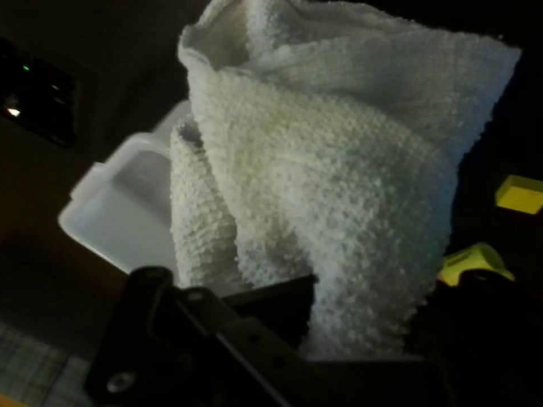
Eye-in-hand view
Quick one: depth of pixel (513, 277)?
49.0 cm from the camera.
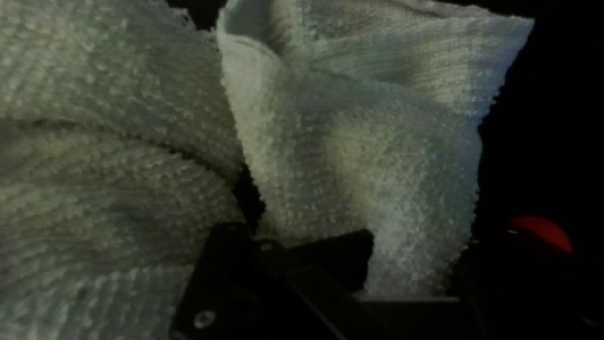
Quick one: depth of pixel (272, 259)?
10.7 cm from the camera.
